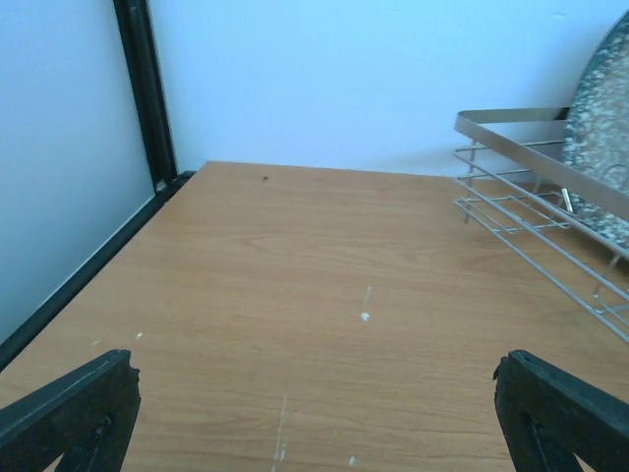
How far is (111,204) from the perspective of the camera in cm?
45.5

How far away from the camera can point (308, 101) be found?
1.590 ft

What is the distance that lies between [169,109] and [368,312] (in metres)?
0.396

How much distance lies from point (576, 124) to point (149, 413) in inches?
17.66

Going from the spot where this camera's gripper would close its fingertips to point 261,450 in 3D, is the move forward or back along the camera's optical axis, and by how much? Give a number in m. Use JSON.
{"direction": "forward", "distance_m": 0.102}

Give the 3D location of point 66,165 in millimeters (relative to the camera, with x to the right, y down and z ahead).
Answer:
(-244, -71, 380)

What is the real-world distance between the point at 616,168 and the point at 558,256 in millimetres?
96

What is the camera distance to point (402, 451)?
0.653ft

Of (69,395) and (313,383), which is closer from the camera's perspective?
(69,395)

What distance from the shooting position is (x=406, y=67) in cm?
44.9

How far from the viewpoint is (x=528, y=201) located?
1.468ft

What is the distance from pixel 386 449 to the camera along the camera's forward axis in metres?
0.200

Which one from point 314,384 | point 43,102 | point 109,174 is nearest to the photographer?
point 314,384

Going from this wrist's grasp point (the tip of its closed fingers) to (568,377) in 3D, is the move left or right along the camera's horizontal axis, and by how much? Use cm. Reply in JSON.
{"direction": "right", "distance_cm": 5.0}

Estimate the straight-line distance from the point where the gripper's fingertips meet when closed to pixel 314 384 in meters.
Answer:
0.148

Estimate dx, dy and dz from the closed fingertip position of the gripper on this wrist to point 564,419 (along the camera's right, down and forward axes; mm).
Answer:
(45, -2, -26)

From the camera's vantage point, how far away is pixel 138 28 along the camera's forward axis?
1.454 ft

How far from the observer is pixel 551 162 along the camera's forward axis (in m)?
0.252

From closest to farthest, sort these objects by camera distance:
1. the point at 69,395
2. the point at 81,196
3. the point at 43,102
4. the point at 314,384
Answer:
the point at 69,395, the point at 314,384, the point at 43,102, the point at 81,196

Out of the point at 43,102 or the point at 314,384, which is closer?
the point at 314,384

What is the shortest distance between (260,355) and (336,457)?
0.080 meters

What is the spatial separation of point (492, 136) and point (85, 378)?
12.38 inches

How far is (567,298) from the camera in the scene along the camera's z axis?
0.308 meters

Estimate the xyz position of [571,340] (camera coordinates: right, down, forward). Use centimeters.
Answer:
(18.3, 7.3, 26.8)

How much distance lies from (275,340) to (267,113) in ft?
1.094

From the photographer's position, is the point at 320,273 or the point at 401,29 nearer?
the point at 320,273

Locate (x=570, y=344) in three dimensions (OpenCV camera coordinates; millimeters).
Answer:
(181, 75, 265)
